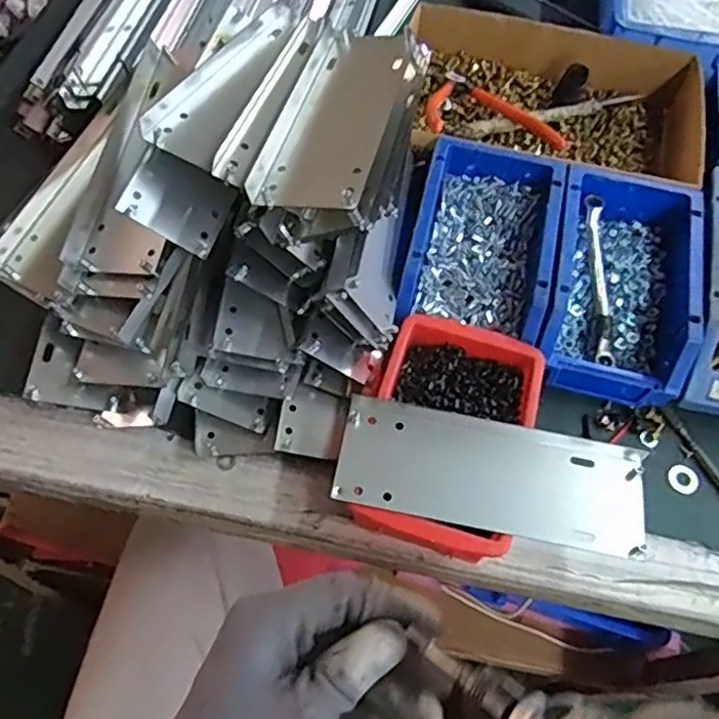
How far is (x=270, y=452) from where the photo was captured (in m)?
0.446

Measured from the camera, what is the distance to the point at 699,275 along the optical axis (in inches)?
17.78

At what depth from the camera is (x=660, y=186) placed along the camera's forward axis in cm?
50.0

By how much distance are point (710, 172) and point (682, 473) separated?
0.752 feet

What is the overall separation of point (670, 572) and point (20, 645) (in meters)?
1.063

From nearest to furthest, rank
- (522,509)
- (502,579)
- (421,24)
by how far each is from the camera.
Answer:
(522,509), (502,579), (421,24)

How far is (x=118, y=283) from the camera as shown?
41.9cm

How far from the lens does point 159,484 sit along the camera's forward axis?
0.427m

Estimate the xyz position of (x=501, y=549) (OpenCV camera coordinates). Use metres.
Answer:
(0.080, 0.107, 0.367)

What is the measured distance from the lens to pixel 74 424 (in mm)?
447

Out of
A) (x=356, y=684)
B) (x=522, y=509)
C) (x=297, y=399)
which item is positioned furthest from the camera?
(x=297, y=399)

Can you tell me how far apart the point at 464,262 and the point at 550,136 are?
194 mm

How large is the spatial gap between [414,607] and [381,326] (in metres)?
0.188

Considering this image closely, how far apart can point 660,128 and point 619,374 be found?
288 millimetres

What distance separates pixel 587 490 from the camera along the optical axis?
1.276 ft

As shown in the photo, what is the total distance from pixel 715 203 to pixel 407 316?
9.70 inches

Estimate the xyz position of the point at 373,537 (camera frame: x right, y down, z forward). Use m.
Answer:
(0.009, 0.113, 0.416)

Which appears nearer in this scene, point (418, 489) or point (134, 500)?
point (418, 489)

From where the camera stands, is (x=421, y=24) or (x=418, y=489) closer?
(x=418, y=489)

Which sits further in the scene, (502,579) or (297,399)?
(297,399)

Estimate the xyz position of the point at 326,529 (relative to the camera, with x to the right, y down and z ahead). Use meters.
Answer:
(-0.021, 0.109, 0.419)

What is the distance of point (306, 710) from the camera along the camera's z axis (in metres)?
0.262

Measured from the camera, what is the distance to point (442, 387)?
43.7 cm
